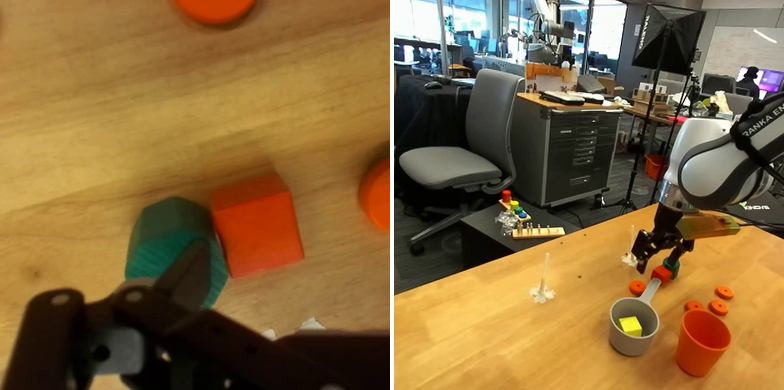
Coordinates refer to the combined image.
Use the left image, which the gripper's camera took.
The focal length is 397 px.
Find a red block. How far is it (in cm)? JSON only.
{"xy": [262, 232], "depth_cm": 15.7}
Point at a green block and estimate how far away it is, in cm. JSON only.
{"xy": [172, 223], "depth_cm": 15.4}
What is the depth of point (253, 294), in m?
0.201
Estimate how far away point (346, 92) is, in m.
0.172
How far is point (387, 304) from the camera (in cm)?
21.0
